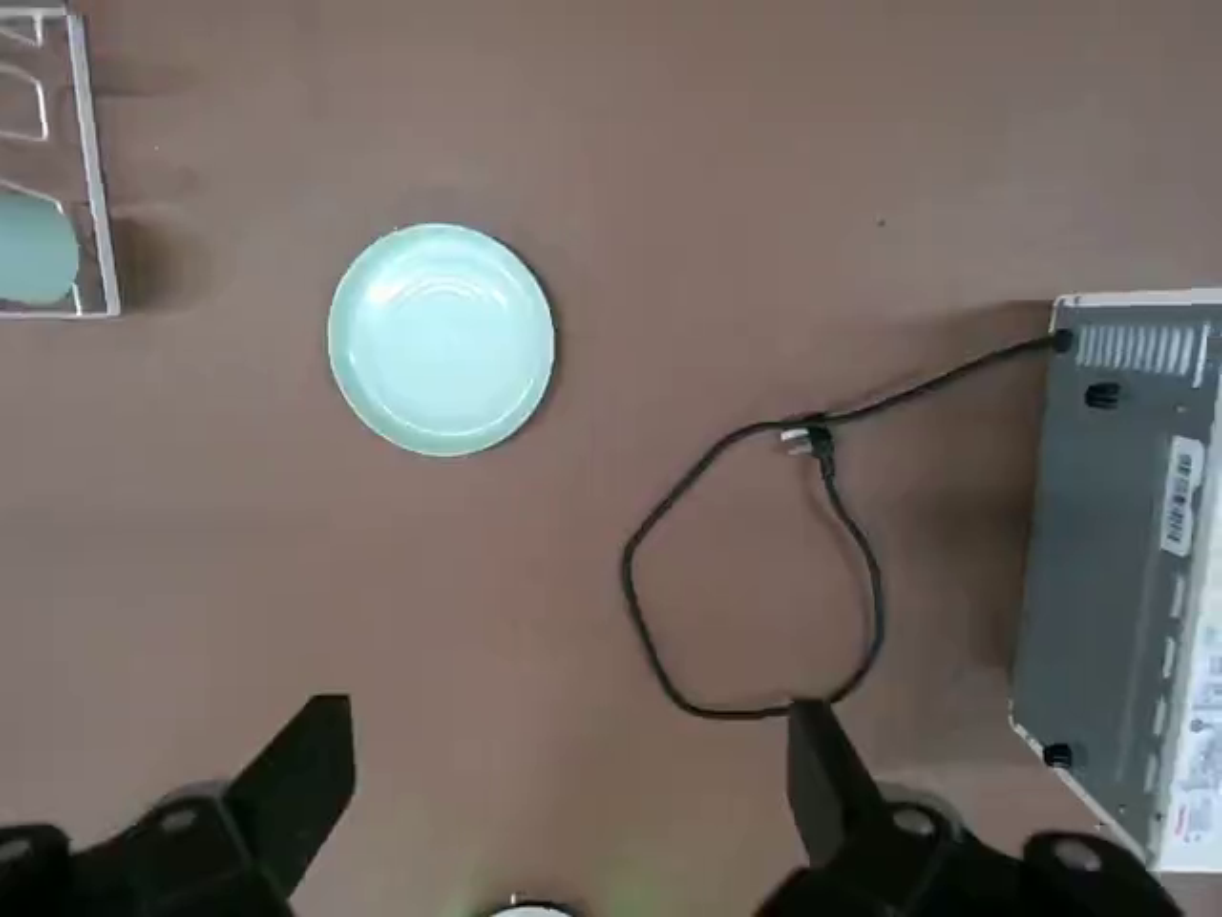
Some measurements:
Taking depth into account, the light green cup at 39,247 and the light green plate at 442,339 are twenty-nine centimetres apart.
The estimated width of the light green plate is eighteen centimetres.
